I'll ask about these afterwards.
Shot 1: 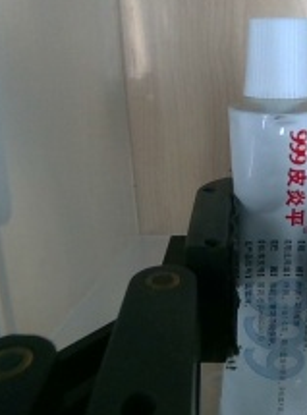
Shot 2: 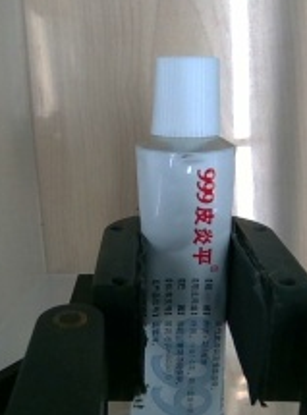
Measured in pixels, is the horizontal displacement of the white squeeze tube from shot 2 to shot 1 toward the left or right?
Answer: right
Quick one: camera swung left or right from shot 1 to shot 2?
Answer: right
